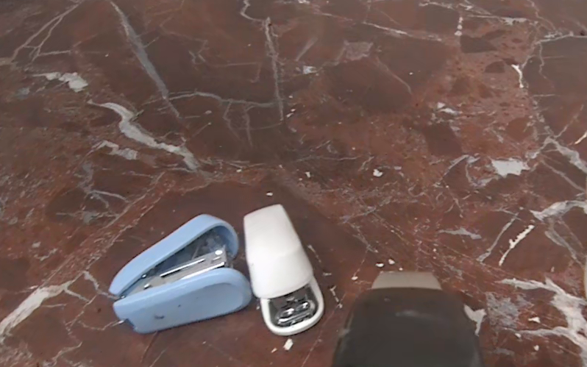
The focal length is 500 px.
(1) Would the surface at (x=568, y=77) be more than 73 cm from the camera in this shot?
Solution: Nope
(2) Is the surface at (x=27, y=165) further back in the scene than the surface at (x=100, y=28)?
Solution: Nope
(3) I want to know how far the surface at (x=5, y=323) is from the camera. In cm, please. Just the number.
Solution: 27.9
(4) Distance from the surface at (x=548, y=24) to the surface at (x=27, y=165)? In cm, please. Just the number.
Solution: 38.3
